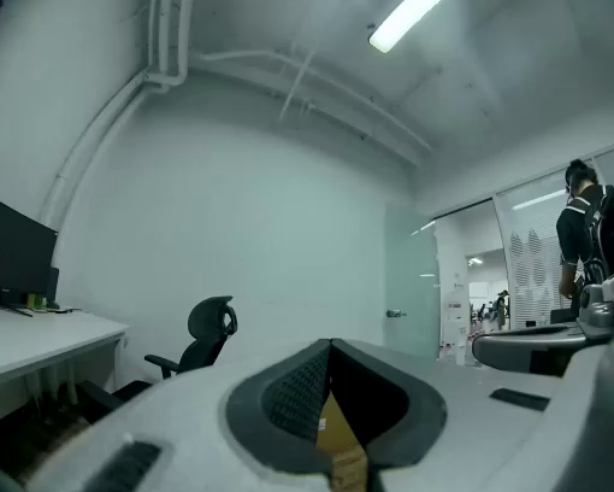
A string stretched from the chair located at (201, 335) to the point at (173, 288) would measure 0.90 m.
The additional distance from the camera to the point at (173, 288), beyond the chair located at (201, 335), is 0.64 m.
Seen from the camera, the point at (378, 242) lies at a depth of 2.18 m.
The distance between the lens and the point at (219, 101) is 1.76 m.
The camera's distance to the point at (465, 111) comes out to 1.71 m.
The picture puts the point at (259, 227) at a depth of 1.65 m.
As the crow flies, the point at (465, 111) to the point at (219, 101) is 3.32 m.
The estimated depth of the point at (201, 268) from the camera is 1.38 m.
